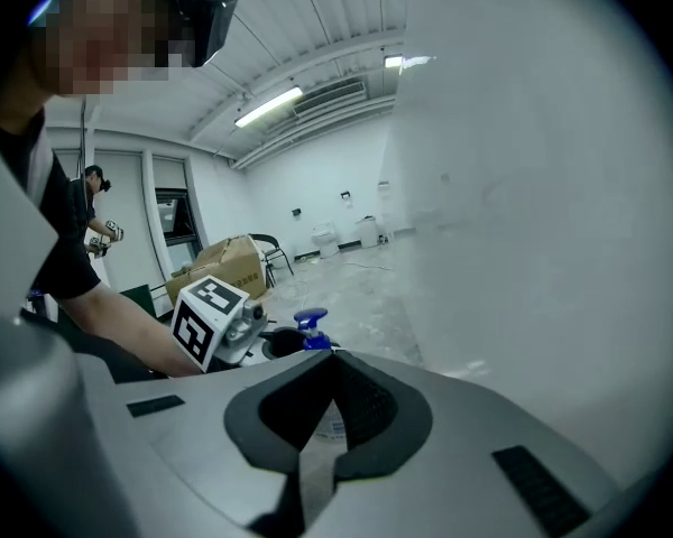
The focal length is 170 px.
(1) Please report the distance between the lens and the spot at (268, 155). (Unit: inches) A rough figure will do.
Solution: 127 inches or so.
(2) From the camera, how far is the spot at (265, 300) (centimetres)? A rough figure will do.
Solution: 145 centimetres from the camera.
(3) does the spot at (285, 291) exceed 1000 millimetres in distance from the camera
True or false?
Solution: True
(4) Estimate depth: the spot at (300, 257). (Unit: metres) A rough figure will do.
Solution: Roughly 3.89 metres from the viewpoint.
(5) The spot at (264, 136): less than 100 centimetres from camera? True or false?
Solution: False
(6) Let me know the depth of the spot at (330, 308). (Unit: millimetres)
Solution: The camera is 976 millimetres from the spot at (330, 308).
